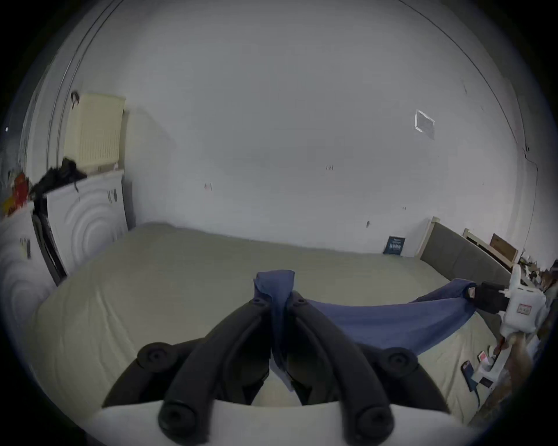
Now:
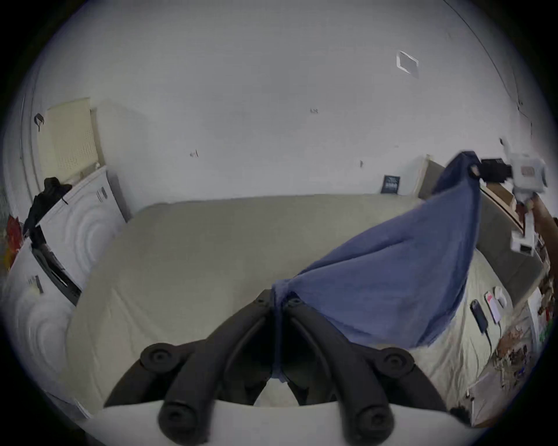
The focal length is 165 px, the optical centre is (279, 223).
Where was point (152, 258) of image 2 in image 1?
[142, 272]
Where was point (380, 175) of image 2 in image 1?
[385, 236]
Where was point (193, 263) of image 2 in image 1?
[181, 290]
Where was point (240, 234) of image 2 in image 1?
[235, 274]
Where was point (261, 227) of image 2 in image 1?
[257, 271]
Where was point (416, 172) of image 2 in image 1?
[422, 234]
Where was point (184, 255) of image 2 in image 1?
[174, 280]
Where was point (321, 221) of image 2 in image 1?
[319, 276]
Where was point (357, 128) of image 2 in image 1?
[368, 187]
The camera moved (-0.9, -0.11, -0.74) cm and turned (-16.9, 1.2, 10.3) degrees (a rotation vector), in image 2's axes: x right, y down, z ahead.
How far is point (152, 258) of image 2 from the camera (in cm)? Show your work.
Same point in image 1: (142, 272)
Lens distortion: too large to triangulate
Depth ≈ 50.7 cm
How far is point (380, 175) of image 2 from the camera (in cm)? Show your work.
Same point in image 1: (385, 236)
Lens distortion: too large to triangulate
Depth ≈ 83.0 cm
